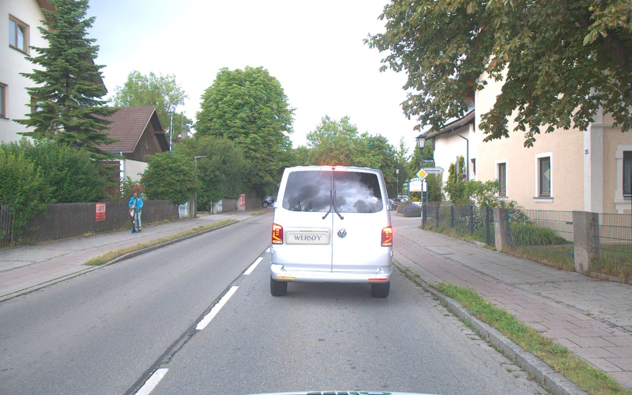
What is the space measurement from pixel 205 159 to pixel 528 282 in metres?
33.6

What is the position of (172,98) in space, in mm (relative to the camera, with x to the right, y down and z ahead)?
(-14200, -8748, 50873)

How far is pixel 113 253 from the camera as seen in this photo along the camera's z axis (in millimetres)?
12811

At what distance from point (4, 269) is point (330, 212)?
23.3 ft

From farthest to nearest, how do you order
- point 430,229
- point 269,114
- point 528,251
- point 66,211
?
point 269,114 → point 430,229 → point 66,211 → point 528,251

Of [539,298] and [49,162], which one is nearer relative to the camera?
[539,298]

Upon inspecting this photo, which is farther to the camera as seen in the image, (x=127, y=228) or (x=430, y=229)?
(x=430, y=229)

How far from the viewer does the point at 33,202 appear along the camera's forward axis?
1459 centimetres

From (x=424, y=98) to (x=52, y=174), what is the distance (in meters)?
13.1

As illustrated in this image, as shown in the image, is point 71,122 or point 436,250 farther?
point 71,122

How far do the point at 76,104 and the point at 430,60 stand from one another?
16751mm

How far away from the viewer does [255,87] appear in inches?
2209

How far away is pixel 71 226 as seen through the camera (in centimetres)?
1668

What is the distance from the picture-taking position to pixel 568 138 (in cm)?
1744

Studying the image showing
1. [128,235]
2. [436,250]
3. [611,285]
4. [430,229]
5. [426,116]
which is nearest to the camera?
[611,285]

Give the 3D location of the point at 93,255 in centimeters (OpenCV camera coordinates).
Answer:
(-547, 141, 1277)

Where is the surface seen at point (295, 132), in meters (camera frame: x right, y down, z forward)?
(-2.84, -6.54, 58.55)

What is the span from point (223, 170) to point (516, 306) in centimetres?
3583

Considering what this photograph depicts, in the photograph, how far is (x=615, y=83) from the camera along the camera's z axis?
13542mm

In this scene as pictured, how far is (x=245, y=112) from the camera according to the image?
53.5m

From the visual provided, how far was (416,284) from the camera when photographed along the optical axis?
9535mm

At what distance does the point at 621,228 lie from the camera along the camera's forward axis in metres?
16.1

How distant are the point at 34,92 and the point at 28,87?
364 centimetres
